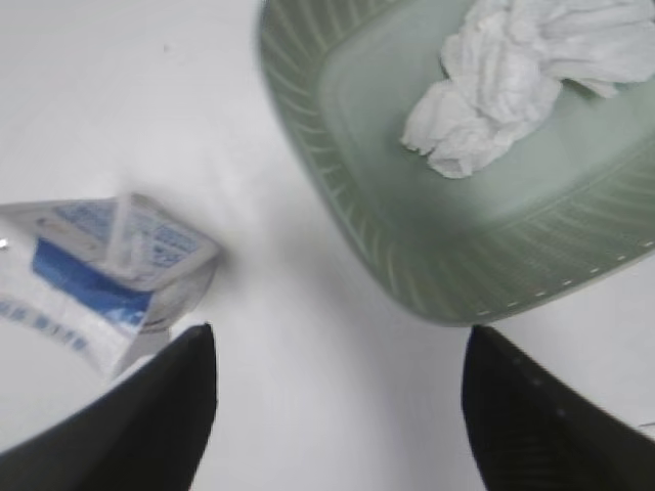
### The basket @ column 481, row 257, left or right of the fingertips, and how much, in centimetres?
7.1 centimetres right

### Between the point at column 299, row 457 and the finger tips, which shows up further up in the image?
the finger tips

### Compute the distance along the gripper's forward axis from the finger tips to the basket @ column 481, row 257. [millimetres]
126 millimetres

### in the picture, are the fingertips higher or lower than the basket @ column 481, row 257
lower

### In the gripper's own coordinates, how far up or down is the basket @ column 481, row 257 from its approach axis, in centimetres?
2.7 centimetres down

